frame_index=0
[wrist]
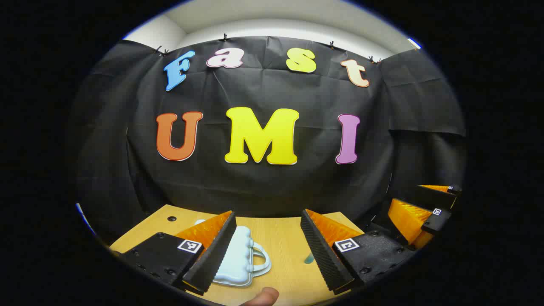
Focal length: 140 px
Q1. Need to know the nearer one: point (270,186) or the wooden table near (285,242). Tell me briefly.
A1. Going with the wooden table near (285,242).

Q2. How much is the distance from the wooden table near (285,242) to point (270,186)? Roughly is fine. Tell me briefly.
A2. 30 centimeters or so.

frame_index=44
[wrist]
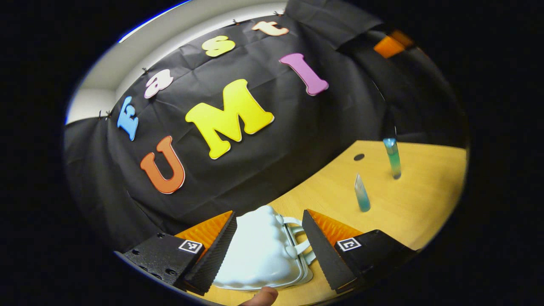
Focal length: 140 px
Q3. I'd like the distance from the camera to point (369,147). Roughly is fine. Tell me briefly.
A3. Estimated at 51 centimeters.

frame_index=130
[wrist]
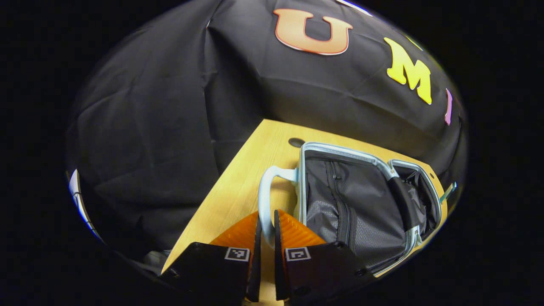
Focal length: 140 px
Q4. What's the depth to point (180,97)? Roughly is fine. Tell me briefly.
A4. 39 centimeters.

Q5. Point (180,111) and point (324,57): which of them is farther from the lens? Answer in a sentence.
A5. Point (180,111) lies farther out.

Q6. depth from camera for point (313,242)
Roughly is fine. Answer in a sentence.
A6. The camera is 8 centimeters from point (313,242).

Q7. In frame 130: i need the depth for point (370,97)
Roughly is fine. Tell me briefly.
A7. Maybe 34 centimeters.

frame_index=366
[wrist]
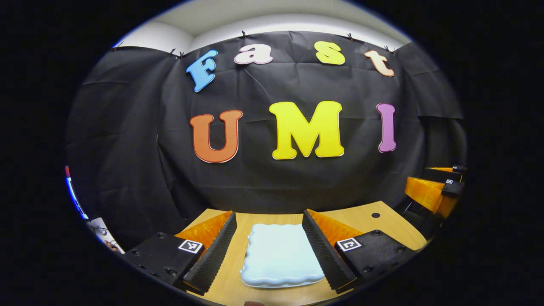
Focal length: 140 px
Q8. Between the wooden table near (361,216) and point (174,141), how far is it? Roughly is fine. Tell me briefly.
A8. About 110 centimeters, straight-line.

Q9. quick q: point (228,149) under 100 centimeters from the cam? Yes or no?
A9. yes

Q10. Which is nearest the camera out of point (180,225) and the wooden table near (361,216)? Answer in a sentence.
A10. The wooden table near (361,216) sits closer.

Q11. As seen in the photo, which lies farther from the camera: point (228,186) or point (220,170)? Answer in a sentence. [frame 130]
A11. Point (220,170), it's more distant.

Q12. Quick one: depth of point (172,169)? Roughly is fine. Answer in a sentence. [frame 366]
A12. Its depth is about 67 centimeters.

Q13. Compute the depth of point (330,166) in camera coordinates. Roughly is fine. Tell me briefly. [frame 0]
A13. Roughly 62 centimeters.

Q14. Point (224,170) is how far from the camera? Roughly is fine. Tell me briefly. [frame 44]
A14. Estimated at 55 centimeters.

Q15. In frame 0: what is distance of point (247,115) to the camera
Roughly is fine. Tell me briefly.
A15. 59 centimeters from the camera.

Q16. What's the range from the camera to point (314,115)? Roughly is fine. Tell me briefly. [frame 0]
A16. 61 centimeters from the camera.

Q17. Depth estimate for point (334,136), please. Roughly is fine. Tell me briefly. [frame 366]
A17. 56 centimeters or so.

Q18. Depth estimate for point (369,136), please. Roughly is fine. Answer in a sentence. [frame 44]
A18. That's 60 centimeters.

